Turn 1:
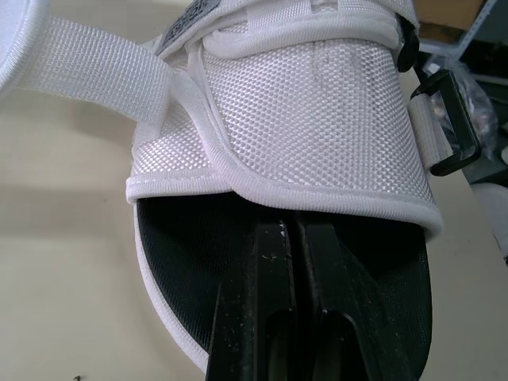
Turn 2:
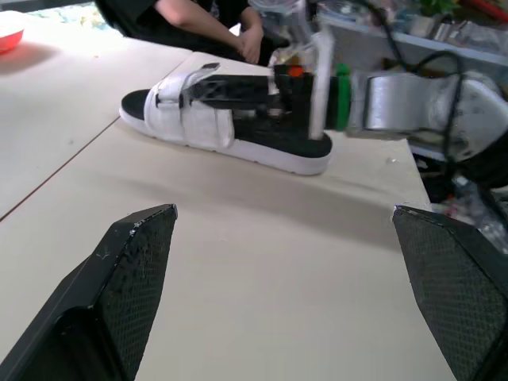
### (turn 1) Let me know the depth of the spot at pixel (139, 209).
Relative to the camera, the spot at pixel (139, 209) sits at a depth of 10.5 cm.

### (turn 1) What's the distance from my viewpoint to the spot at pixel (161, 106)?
The photo places the spot at pixel (161, 106) at a depth of 10.4 cm.

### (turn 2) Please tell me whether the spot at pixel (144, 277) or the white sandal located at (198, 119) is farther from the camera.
Between the spot at pixel (144, 277) and the white sandal located at (198, 119), the object deeper in the scene is the white sandal located at (198, 119).

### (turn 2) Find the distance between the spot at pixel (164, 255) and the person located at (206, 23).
The estimated distance from the person located at (206, 23) to the spot at pixel (164, 255) is 94.5 cm.

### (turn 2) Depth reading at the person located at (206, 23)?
The person located at (206, 23) has a depth from the camera of 88.5 cm.

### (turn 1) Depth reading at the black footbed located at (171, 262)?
The range from the camera to the black footbed located at (171, 262) is 9.7 cm.

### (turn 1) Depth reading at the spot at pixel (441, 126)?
From the lens, the spot at pixel (441, 126) is about 10.2 cm away.

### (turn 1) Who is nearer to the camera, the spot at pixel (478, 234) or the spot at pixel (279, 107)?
Looking at the spot at pixel (478, 234) and the spot at pixel (279, 107), what sits nearer the lens is the spot at pixel (279, 107).

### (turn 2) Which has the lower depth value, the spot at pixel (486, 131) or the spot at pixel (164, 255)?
For the spot at pixel (486, 131) versus the spot at pixel (164, 255), closer to the camera is the spot at pixel (164, 255).

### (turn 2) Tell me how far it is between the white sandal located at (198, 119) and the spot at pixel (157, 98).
Going straight from the white sandal located at (198, 119) to the spot at pixel (157, 98) covers 5.2 cm.

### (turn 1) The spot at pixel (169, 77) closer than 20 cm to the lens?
Yes

